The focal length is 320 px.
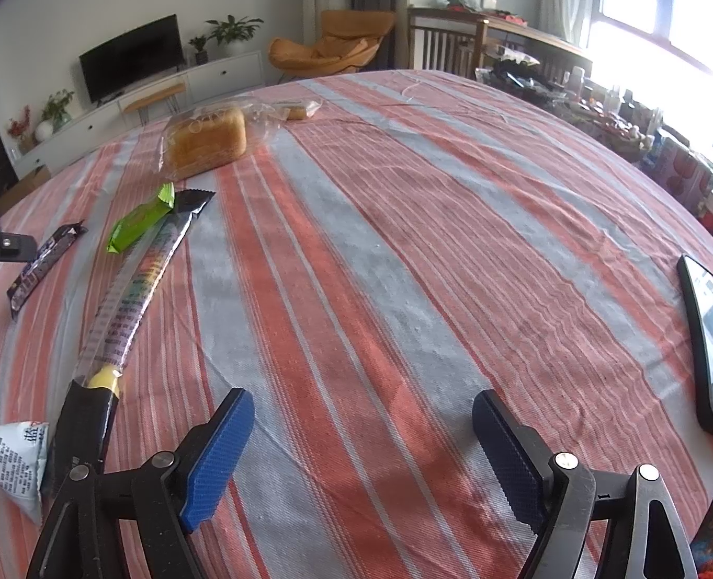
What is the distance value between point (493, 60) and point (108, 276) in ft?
6.496

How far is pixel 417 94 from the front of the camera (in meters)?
0.405

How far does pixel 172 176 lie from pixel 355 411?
25.1 centimetres

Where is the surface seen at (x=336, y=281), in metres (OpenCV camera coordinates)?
(-0.010, -0.004, 0.163)

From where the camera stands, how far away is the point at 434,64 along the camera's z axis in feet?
5.747

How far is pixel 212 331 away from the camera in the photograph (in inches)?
5.66

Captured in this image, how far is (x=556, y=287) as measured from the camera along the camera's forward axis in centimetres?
15.8

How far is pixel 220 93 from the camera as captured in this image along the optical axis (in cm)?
207.5

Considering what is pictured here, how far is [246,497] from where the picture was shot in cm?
9.5

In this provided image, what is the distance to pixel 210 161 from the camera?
0.250 meters

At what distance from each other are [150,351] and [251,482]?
0.085 metres

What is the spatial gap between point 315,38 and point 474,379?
2800 millimetres

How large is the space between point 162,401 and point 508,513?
0.150 meters

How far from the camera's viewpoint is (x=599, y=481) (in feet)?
0.181

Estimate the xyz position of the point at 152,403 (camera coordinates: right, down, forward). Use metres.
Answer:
(-0.093, 0.050, 0.118)

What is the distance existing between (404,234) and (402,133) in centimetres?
16.6

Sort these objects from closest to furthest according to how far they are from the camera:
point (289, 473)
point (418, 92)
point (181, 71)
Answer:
point (289, 473) → point (418, 92) → point (181, 71)

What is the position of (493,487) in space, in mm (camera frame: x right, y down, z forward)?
(51, 73, 94)

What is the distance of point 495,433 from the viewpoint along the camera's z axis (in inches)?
3.47

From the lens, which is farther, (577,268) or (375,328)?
(577,268)

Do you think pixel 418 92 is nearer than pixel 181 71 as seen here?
Yes

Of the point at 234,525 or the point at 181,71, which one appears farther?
the point at 181,71

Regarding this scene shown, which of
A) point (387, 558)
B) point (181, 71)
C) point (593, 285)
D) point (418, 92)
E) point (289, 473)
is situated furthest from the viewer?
point (181, 71)
